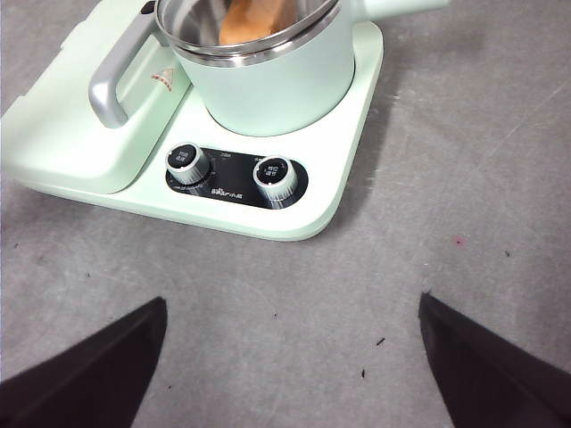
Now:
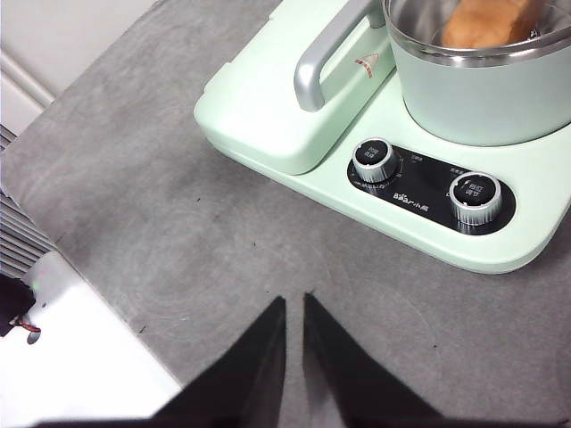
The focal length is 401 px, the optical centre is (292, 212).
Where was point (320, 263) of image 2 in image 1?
[161, 274]
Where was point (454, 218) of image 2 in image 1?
[264, 199]
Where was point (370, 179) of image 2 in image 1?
[188, 181]
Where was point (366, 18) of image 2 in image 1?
[153, 37]
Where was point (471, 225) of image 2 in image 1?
[278, 201]
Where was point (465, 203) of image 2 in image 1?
[269, 183]
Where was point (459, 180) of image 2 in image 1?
[260, 165]
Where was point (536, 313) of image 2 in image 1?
[346, 262]
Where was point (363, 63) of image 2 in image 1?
[159, 78]
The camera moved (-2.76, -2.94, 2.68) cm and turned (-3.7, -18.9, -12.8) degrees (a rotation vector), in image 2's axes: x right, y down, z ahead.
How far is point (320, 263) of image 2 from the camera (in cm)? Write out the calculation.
Match in image 1: (161, 274)
Lens distortion: small
Without the rotation = (161, 274) rotated by (3.7, 18.9, 12.8) degrees = (290, 231)
Shift in y = 231 - 263 = -32 px
Pixels from centre = 231 - 212 = 19 px
Depth = (focal length * move down - pixels from centre * move ahead) / shift = (401 * (-2.94) - 19 * 2.68) / (-32) = (-1178.94 - 50.92) / (-32) = -1229.86 / (-32) = 38.4 cm
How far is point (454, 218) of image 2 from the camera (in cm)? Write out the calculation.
Match in image 1: (264, 199)
Lens distortion: small
Without the rotation = (264, 199) rotated by (3.7, 18.9, 12.8) degrees = (405, 181)
Shift in x = 405 - 454 = -49 px
Pixels from centre = 405 - 292 = 113 px
Depth = (focal length * move right - pixels from centre * move ahead) / shift = (401 * (-2.76) - 113 * 2.68) / (-49) = (-1106.76 - 302.84) / (-49) = -1409.6 / (-49) = 28.8 cm
